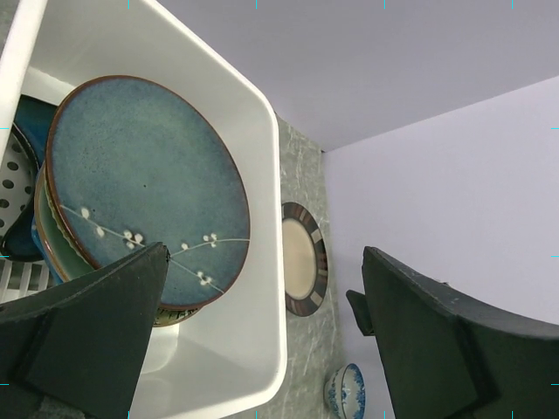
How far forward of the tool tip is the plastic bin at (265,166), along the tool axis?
~22.9 cm

